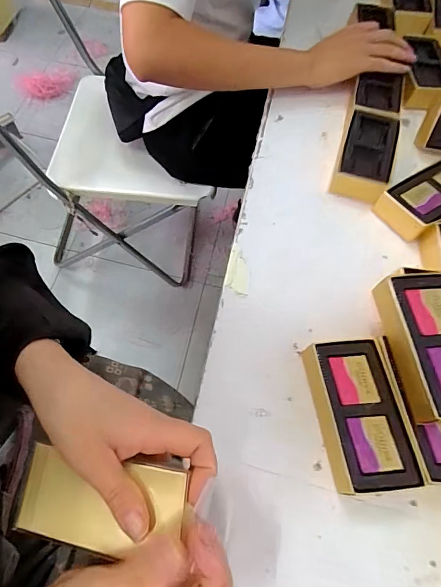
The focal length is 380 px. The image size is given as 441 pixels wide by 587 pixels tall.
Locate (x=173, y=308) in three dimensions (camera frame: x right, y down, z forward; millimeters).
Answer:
(-164, 46, 1222)

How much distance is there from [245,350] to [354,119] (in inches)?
13.08

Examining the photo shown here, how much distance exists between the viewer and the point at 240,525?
1.001 feet

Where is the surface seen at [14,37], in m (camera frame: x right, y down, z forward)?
(-1.017, -1.264, 1.688)

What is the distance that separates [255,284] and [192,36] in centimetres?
30.8

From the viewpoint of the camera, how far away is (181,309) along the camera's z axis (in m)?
1.219

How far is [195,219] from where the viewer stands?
1.348m

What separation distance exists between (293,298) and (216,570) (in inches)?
9.72

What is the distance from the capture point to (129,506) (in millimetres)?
222

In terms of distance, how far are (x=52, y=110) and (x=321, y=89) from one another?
1419mm

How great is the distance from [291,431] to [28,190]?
136.5 centimetres

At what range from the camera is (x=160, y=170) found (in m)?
0.875

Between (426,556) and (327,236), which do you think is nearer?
(426,556)

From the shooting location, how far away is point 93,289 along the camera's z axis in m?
1.237

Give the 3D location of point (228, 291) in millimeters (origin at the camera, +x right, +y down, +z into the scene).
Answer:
(3, -3, 391)

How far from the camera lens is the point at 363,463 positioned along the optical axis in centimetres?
31.5

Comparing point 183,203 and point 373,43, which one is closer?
point 373,43

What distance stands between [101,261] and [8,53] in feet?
4.327

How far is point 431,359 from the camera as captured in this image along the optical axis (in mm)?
329

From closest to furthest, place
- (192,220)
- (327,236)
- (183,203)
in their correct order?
(327,236)
(183,203)
(192,220)

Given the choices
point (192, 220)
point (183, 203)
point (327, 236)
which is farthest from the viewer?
point (192, 220)

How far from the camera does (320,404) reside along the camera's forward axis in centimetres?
33.4

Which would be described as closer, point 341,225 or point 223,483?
point 223,483
